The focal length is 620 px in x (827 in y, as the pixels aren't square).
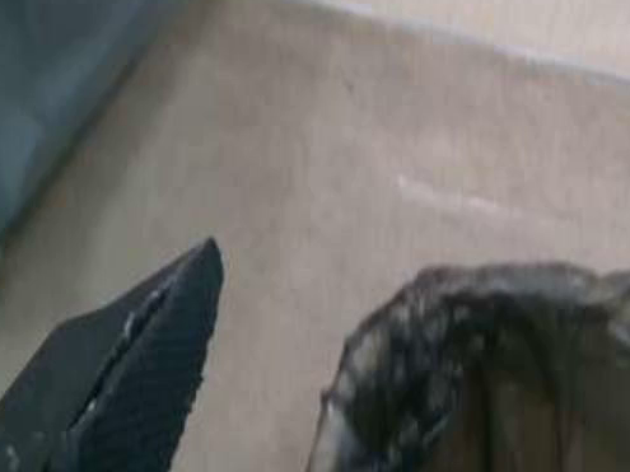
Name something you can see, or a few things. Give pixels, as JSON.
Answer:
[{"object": "bin", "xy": [349, 395]}]

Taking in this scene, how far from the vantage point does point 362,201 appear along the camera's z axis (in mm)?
805

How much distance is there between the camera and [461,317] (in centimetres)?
32.3

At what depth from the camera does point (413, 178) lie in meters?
0.849

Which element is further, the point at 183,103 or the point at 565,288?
the point at 183,103

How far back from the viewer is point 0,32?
0.512 metres

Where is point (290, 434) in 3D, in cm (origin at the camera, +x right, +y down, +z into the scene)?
(-2.0, 13.3, 57.2)

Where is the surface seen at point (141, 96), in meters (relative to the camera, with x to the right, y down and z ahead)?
(-0.232, -0.144, 0.904)

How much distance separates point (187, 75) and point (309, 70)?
7.35 inches

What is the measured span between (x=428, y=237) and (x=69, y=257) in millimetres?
396

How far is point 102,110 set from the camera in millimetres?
875

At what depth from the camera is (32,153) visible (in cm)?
56.2

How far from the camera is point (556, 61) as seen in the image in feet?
3.773

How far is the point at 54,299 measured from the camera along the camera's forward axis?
2.140 ft

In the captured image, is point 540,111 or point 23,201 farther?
point 540,111

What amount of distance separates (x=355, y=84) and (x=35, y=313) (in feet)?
1.776

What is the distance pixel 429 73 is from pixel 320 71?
0.193 m

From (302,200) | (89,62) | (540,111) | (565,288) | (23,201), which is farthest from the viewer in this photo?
(540,111)
